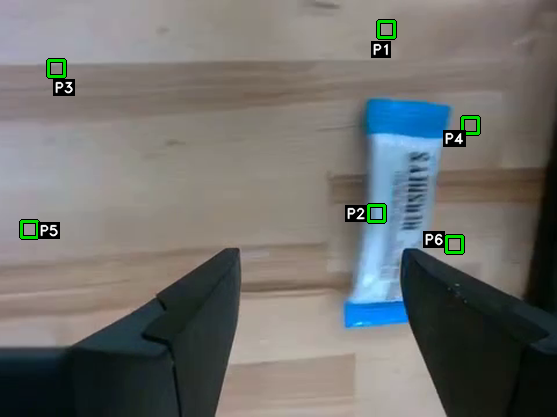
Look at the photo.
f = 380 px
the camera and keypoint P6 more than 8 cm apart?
Yep.

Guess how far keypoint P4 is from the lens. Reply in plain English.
I'd say 14.7 cm.

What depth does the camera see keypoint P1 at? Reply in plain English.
13.5 cm from the camera.

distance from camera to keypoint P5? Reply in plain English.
The camera is 15.2 cm from keypoint P5.

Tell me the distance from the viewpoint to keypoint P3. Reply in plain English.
Roughly 13.5 cm from the viewpoint.

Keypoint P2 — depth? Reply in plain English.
Roughly 14.6 cm from the viewpoint.

